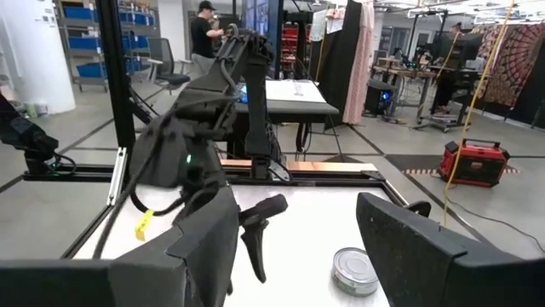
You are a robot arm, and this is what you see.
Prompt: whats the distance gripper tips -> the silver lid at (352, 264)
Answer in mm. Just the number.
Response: 445

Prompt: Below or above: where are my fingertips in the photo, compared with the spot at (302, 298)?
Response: above

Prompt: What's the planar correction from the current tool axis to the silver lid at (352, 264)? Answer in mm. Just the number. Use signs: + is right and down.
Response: 128, 304

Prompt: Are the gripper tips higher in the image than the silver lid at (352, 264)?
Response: yes

